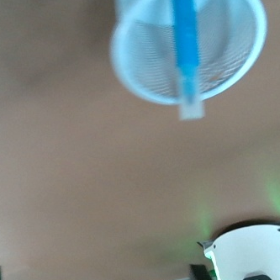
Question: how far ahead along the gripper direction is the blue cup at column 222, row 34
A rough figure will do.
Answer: 0.08 m

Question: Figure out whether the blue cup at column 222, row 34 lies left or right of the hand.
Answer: right

